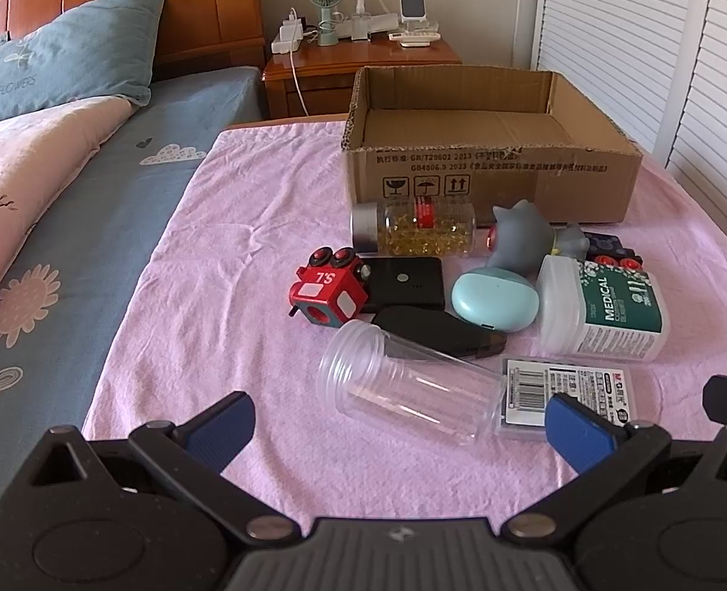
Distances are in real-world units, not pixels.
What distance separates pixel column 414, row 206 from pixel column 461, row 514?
The segment joining pixel column 414, row 206 and pixel column 461, row 514 has a length of 21.2 centimeters.
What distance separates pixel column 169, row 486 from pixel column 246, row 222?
The segment joining pixel column 169, row 486 and pixel column 246, row 222 has a length of 34.5 centimeters.
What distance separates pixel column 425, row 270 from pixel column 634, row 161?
The segment joining pixel column 425, row 270 and pixel column 634, row 161 has a length of 20.2 centimeters.
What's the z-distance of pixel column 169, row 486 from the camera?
Pixel column 169, row 486 lies at roughly 7.3 centimeters from the camera.
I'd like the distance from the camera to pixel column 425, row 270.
Measured from the camera, pixel column 425, row 270 is 32.5 centimeters away.
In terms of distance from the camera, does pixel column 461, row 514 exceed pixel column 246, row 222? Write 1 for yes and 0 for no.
0
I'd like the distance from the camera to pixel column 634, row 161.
Pixel column 634, row 161 is at a depth of 31.1 centimeters.
